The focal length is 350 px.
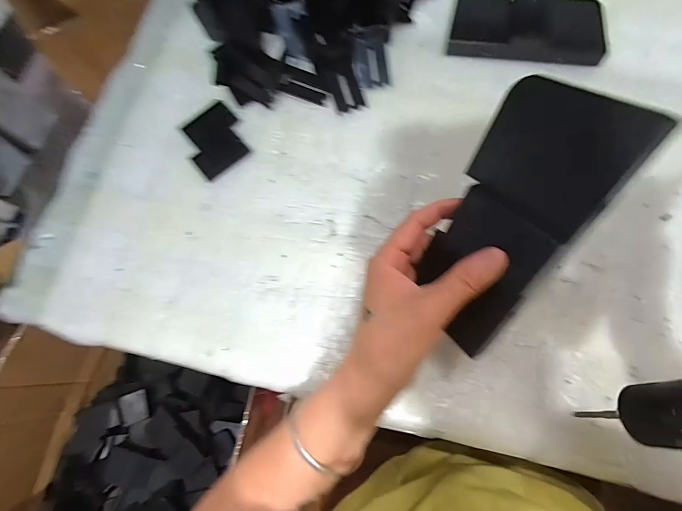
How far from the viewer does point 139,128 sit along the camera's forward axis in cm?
38.8

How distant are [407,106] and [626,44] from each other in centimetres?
24.2

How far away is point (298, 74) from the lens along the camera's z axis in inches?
15.30

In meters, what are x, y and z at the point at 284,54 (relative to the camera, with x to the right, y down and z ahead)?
(-0.059, -0.216, 0.391)

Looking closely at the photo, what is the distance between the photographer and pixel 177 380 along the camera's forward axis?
85.9 cm

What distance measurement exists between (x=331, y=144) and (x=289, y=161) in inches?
1.87

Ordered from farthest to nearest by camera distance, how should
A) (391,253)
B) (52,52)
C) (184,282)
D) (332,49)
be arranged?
(52,52), (332,49), (184,282), (391,253)

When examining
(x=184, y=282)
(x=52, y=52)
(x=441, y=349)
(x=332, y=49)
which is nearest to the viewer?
(x=441, y=349)

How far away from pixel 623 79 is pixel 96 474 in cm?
117.9

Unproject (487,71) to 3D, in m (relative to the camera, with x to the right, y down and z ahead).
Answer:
(0.160, -0.199, 0.374)

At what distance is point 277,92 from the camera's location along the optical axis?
0.39 meters

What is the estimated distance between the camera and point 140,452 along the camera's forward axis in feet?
2.70

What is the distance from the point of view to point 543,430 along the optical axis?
26.8 cm

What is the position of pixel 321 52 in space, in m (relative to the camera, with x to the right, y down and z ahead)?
(-0.019, -0.216, 0.384)

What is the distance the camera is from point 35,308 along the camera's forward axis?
0.35 meters

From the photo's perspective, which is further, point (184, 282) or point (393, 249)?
point (184, 282)

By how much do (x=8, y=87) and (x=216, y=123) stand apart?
1.34 m

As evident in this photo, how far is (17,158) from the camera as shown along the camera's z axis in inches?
53.78

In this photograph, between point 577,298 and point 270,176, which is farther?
point 270,176

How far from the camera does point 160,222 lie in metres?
0.36

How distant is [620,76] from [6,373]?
1.08 m

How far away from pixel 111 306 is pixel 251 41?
308 mm

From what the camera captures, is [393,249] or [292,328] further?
[292,328]
